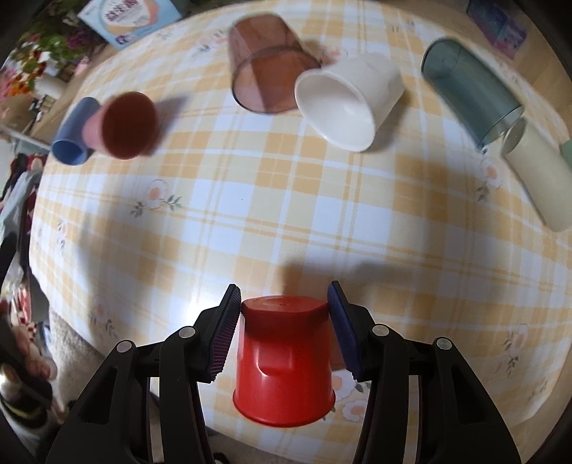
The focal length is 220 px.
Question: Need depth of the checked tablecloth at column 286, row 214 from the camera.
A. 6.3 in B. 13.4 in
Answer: A

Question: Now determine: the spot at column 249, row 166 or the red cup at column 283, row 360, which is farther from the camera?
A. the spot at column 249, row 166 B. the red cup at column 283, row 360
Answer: A

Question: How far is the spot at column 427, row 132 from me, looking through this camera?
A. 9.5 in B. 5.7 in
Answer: B

